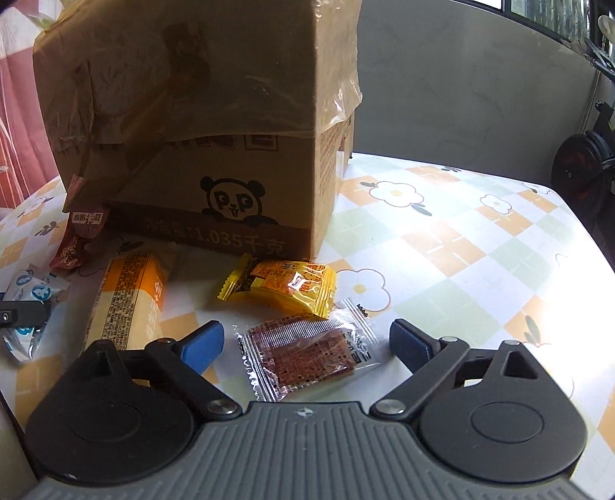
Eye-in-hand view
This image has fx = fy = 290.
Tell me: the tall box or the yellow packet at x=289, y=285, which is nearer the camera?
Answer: the tall box
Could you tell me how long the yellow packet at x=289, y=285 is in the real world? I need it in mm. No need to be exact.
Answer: about 69 millimeters
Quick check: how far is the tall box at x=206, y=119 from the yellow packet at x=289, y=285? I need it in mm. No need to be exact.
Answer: about 109 millimeters
